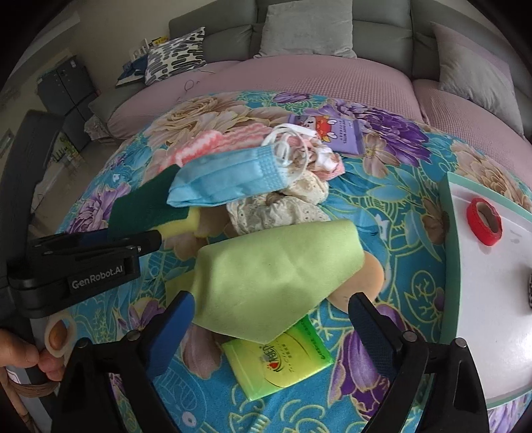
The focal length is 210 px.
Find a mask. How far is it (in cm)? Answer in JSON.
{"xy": [215, 179], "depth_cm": 13.3}
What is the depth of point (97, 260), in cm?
7.7
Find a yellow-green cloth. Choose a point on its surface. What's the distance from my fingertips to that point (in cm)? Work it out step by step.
Where the fingertips would meet: at (271, 291), depth ≈ 12.9 cm
Yellow-green cloth: at (252, 284), depth ≈ 13.4 cm
Forward = object depth - fingertip depth = 13.4 - 12.9 = 0.5 cm
Right of the fingertips ≈ -1.3 cm
Down from the fingertips ≈ -0.3 cm
Straight-line distance = √(forward² + right² + down²) = √(0.5² + (-1.3)² + (-0.3)²) = 1.4 cm
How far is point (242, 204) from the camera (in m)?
0.17
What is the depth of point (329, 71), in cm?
40.0
